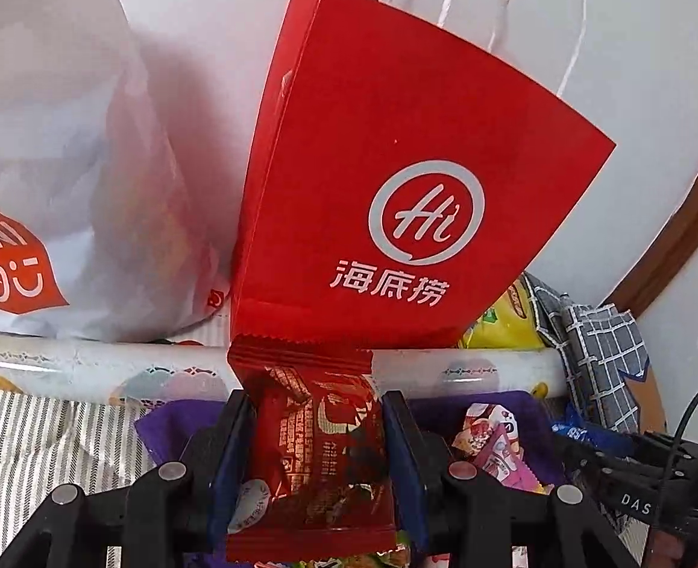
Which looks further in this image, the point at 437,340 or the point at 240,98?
the point at 437,340

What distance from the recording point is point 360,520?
0.298 ft

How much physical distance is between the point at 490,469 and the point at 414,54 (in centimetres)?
26.0

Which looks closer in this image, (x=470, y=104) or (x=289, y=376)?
(x=289, y=376)

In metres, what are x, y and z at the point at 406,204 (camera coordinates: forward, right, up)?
(0.236, 0.038, 0.051)

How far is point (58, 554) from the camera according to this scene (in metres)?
0.038

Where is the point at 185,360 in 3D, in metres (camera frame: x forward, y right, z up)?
(0.221, -0.106, -0.049)

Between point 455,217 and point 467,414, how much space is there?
15.8cm

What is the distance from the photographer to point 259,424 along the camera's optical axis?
3.87 inches

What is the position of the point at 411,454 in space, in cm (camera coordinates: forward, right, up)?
(8.3, 1.6, -4.2)

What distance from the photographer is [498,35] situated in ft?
0.820

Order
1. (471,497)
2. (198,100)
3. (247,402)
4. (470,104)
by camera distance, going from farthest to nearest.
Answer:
(198,100)
(470,104)
(247,402)
(471,497)

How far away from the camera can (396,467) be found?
3.56 inches

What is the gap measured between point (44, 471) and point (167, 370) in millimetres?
119

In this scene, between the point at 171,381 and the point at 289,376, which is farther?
the point at 171,381

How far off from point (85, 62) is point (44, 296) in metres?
0.139

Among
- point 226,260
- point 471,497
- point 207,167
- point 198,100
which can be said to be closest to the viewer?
point 471,497

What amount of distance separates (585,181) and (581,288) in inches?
16.05

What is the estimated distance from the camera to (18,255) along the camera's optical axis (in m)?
0.148

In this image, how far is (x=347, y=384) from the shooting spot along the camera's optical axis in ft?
0.361

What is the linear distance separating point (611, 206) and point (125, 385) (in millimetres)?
599

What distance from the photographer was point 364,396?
0.359ft

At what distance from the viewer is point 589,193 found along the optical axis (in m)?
0.404
